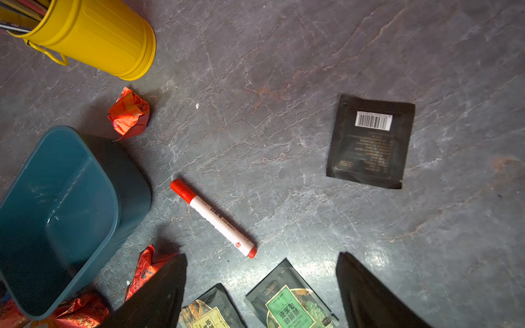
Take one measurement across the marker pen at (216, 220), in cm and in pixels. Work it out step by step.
Actual size ≈ 14.3 cm
Endpoints: (173, 181), (255, 255)
Size in the image = √((255 − 173)² + (255 − 181)²) = 110 px
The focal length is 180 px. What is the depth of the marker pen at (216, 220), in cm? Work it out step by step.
Depth = focal length × actual size ÷ size in the image = 180 × 14.3 ÷ 110 = 23.4 cm
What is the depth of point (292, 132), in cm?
23.1
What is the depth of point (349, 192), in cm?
21.6
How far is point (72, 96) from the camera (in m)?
0.322
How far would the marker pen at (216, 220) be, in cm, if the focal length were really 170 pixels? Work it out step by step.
Depth = focal length × actual size ÷ size in the image = 170 × 14.3 ÷ 110 = 22.1 cm
